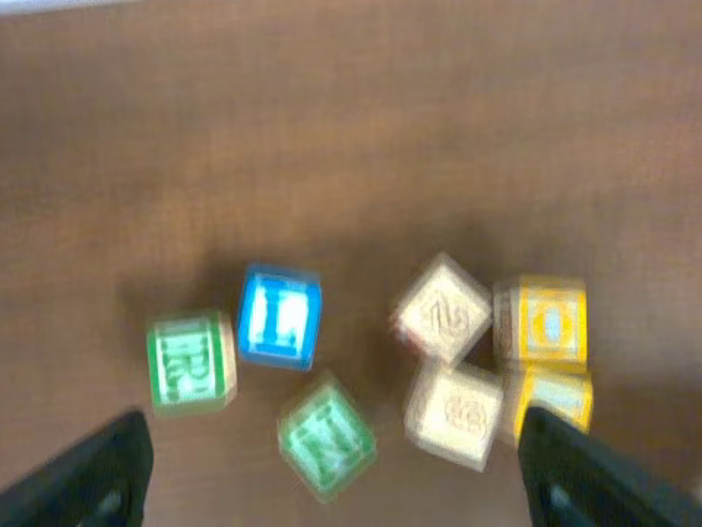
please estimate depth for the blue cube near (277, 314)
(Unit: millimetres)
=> Roughly 198 millimetres from the viewpoint.
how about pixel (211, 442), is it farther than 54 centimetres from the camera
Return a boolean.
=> False
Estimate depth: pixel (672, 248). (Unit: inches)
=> Depth: 9.9 inches.
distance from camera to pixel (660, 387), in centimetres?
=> Pixel (660, 387) sits about 23.9 centimetres away.
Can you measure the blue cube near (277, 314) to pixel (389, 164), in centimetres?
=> Roughly 9.9 centimetres in a straight line.
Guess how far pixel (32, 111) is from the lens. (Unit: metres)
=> Pixel (32, 111) sits about 0.234 metres away.
